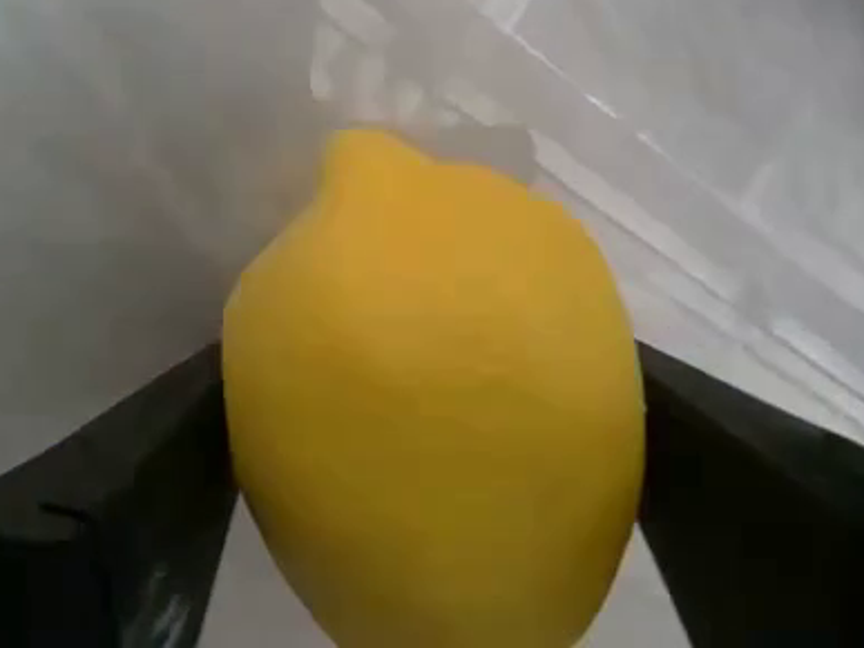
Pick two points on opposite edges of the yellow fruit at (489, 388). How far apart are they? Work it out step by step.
Physical size ≈ 4.8 cm
Endpoints: (226, 388), (639, 388)
Size in pixels = 639 - 226 = 413 px
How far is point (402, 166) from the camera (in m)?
0.090
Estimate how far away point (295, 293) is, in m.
0.083
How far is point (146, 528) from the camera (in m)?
0.069
